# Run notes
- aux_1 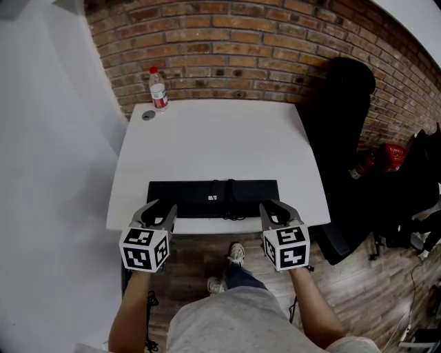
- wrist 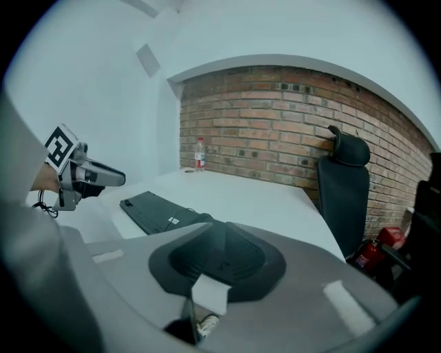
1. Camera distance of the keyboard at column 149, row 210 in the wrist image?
Roughly 25.6 cm.
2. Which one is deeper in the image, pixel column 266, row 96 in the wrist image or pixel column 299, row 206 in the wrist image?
Pixel column 266, row 96 in the wrist image is the more distant one.
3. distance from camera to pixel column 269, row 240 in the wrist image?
It's roughly 6.8 cm from the lens.
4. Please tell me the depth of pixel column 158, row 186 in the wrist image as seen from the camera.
44.6 cm from the camera.
